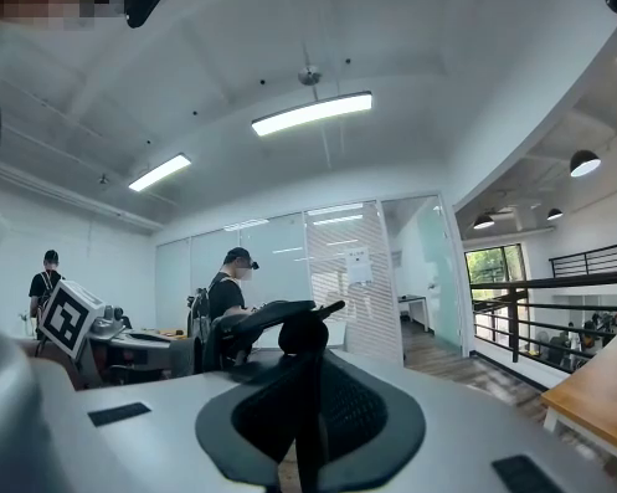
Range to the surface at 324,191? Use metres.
2.78
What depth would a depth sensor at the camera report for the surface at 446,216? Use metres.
2.29
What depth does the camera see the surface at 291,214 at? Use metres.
2.84
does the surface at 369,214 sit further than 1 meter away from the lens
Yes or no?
Yes
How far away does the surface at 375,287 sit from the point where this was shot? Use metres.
2.34
